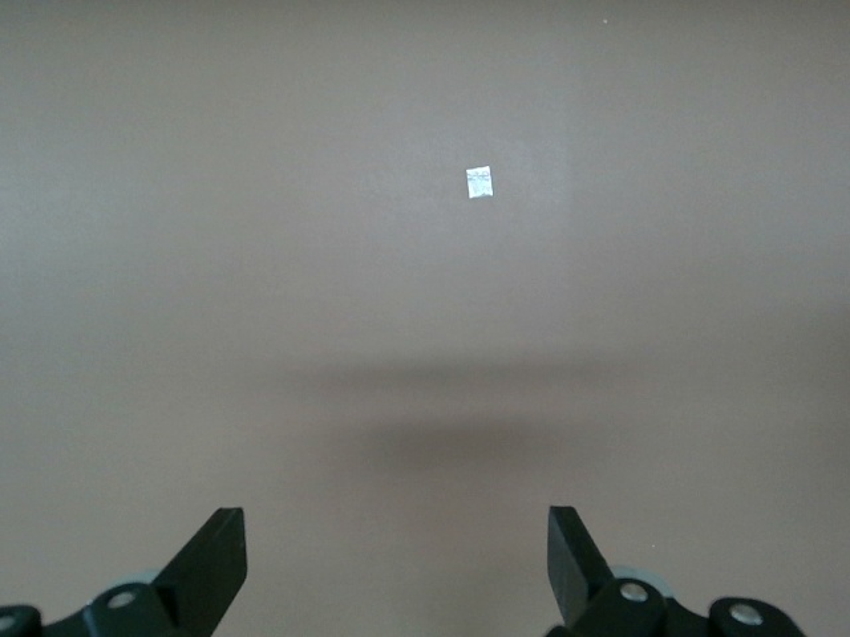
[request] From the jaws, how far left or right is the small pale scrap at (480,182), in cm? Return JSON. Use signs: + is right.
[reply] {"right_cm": 6.2}
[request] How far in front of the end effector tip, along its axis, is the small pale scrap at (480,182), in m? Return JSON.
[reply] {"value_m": 0.377}
